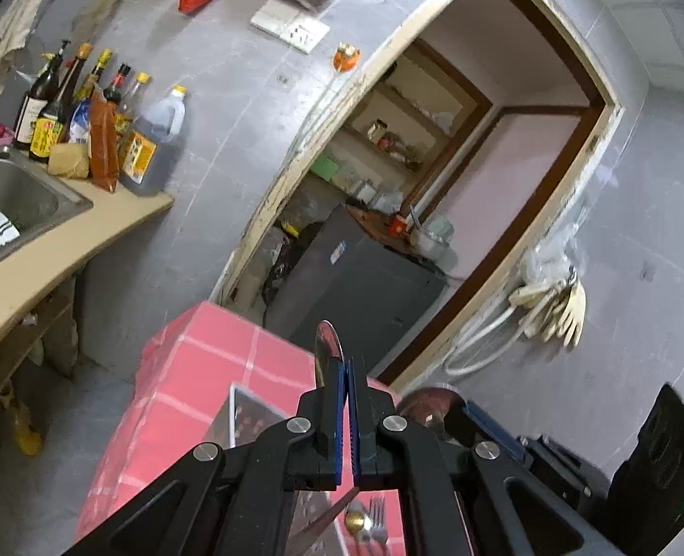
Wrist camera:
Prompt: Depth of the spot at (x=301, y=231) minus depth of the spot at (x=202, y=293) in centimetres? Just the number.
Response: 101.0

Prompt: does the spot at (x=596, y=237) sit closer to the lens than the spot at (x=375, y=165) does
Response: yes

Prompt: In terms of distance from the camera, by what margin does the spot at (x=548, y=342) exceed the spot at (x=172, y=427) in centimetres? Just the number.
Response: 49.1

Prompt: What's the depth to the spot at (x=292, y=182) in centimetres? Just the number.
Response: 69.0

